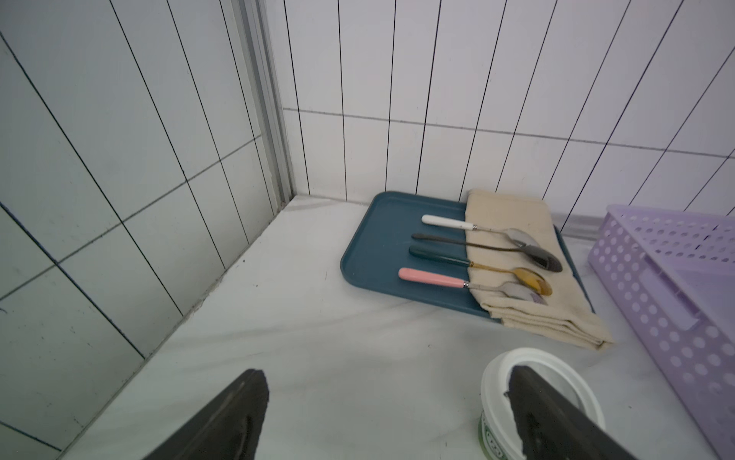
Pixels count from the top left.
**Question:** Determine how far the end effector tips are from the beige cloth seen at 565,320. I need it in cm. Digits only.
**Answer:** 24.5

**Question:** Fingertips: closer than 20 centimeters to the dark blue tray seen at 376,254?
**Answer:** no

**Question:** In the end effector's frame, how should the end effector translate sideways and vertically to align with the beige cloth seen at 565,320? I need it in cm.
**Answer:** right: 18.4, down: 10.0

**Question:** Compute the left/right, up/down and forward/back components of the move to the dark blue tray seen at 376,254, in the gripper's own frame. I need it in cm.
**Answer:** left: 0.2, down: 10.3, forward: 24.6

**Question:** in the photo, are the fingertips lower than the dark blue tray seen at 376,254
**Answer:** yes

